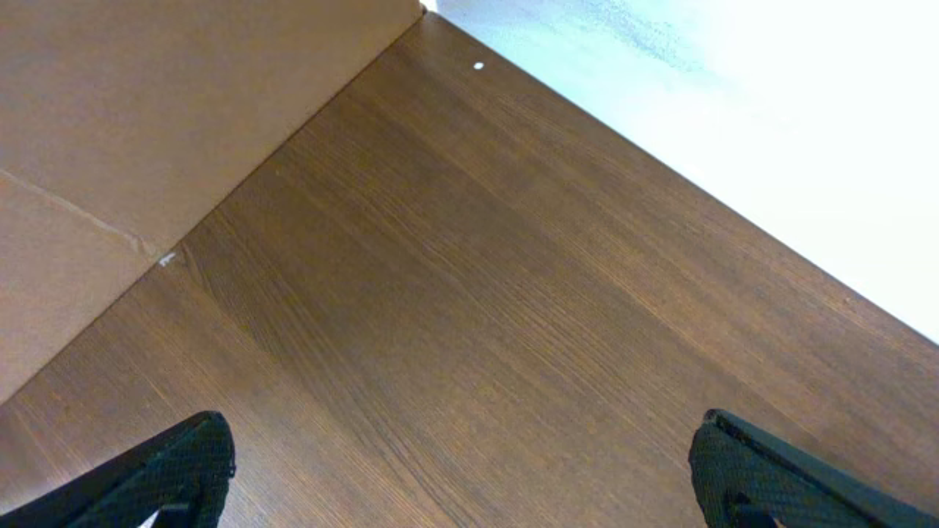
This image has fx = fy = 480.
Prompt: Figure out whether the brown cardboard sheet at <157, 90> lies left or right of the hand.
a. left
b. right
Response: a. left

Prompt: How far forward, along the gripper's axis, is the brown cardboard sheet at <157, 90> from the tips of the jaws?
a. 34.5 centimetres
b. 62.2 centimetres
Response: a. 34.5 centimetres

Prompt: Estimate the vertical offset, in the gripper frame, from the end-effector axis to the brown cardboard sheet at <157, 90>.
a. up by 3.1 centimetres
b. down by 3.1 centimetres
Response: a. up by 3.1 centimetres

